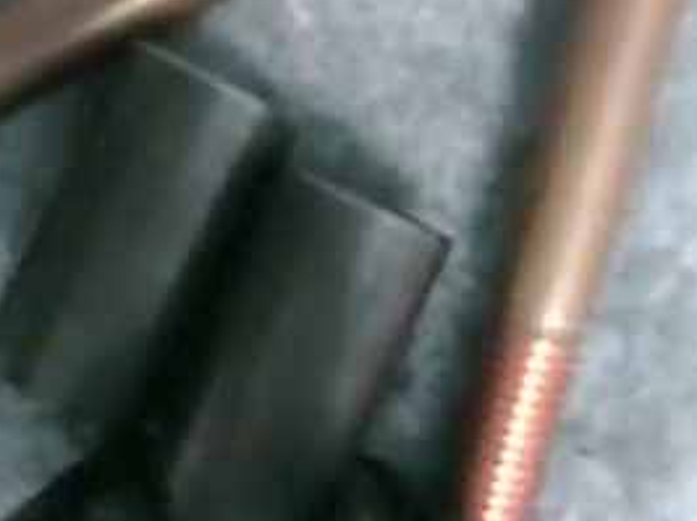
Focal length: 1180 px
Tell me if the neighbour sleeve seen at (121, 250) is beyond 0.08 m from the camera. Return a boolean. True
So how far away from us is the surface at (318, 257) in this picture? 0.115 m.
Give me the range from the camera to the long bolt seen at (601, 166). 0.118 m.
